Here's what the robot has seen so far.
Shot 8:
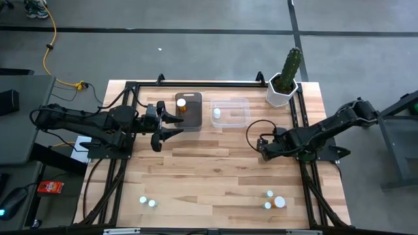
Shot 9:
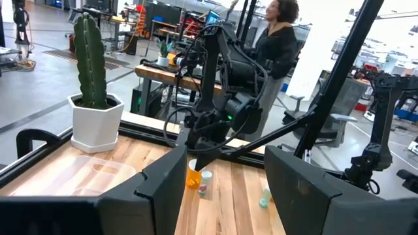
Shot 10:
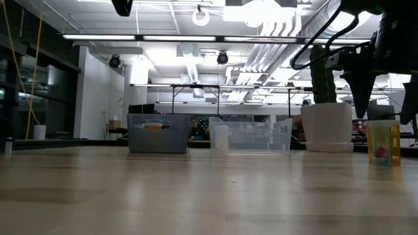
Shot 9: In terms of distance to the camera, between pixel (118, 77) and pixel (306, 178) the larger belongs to pixel (118, 77).
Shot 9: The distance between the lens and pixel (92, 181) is 19.9 in.
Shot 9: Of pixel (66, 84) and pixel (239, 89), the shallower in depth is pixel (239, 89).
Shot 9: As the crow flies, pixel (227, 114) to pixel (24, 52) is 175.1 in.
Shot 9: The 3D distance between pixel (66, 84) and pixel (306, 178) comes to 152.4 in.
